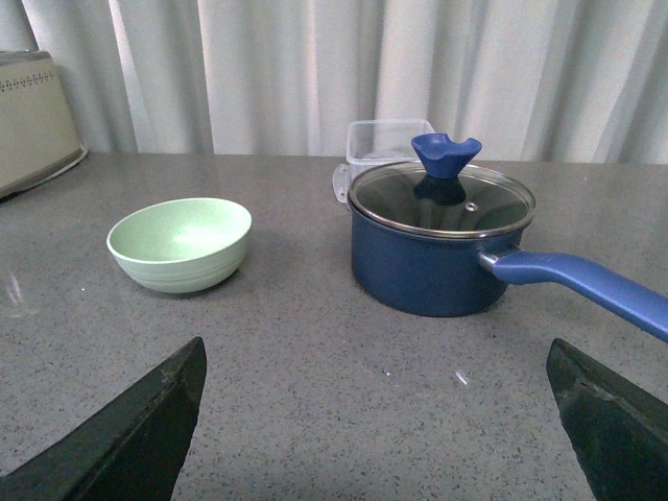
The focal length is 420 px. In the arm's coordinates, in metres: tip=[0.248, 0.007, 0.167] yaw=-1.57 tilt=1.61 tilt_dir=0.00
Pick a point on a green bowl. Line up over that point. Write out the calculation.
Green bowl: pixel (174, 245)
Going straight down, the gripper lands: below the picture
Gap right in the picture: about -0.187 m
Gap up in the picture: about 0.327 m
Picture right, in the arm's axes = (cos(yaw), sin(yaw)) = (cos(-1.57), sin(-1.57)) = (0.001, -1.000)
Picture up, in the arm's axes = (-sin(yaw), cos(yaw)) = (1.000, 0.001)
Move = gap right * picture right + gap up * picture up = -0.187 * (0.001, -1.000) + 0.327 * (1.000, 0.001) = (0.327, 0.187) m
New position = tip + move = (0.248, 0.007) + (0.327, 0.187) = (0.575, 0.194) m
Length of the move = sqrt(0.327^2 + 0.187^2) = 0.377 m
Lined up to begin with (within 0.02 m)? 0.377 >= 0.02, so no
